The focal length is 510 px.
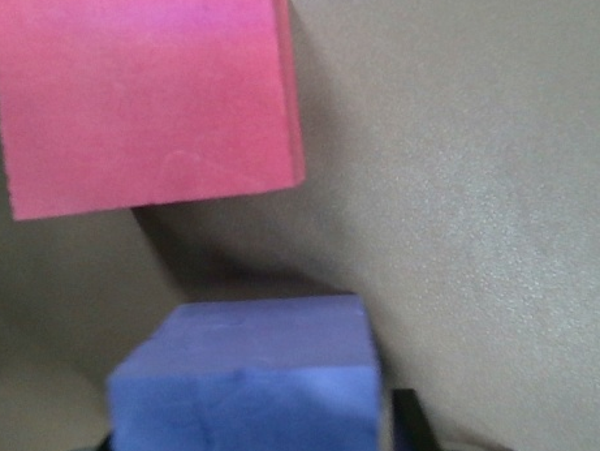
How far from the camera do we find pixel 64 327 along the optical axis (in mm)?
169

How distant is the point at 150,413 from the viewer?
0.108 m

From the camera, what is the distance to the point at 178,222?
0.163 m

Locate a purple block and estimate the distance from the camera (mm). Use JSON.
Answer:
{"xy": [246, 422], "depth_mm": 107}

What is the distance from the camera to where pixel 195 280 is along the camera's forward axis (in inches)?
6.52

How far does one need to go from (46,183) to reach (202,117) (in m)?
0.035

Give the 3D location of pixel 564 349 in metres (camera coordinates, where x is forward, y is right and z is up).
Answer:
(0.164, 0.087, -0.041)

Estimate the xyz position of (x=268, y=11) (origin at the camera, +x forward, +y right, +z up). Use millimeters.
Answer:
(97, -6, 42)

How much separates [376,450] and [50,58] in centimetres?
10.4

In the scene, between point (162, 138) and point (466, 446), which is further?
point (466, 446)

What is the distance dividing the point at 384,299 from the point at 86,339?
3.94 inches

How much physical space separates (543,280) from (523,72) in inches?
2.62

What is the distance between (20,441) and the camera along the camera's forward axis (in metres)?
0.175

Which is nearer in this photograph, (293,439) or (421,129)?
(293,439)

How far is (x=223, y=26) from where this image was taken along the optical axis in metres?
0.098

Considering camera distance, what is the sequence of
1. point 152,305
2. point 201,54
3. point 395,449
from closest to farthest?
point 201,54, point 395,449, point 152,305

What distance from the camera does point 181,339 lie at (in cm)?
13.0

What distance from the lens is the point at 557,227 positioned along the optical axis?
0.521 ft
